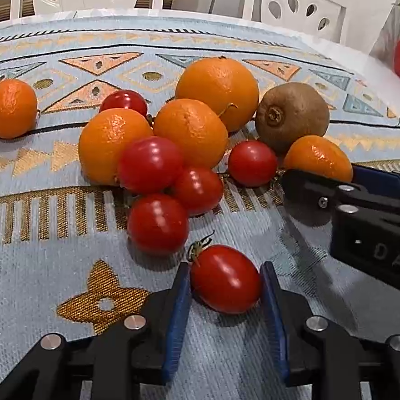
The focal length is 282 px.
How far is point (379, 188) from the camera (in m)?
0.159
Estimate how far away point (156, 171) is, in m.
0.120
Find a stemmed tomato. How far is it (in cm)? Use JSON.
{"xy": [227, 278], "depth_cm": 10.9}
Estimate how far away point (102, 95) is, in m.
0.196
